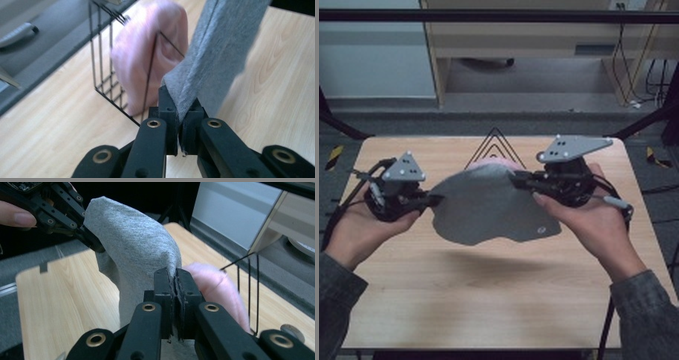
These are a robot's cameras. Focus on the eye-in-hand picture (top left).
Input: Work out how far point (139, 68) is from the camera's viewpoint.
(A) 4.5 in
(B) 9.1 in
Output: B
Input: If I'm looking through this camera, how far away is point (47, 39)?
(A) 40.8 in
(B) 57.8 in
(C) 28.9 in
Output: B
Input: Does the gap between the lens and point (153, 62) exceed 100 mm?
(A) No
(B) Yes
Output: B
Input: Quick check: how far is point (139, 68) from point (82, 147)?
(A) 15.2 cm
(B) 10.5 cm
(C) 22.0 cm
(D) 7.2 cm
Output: C
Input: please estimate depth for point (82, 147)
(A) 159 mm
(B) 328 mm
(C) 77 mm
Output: B
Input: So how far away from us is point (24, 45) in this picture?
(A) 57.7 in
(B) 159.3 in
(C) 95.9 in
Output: A
